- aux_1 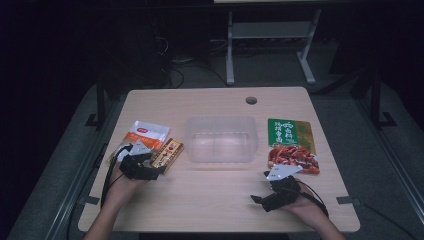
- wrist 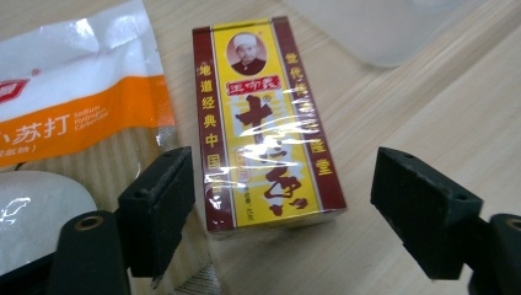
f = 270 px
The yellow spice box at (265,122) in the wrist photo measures 57mm across.
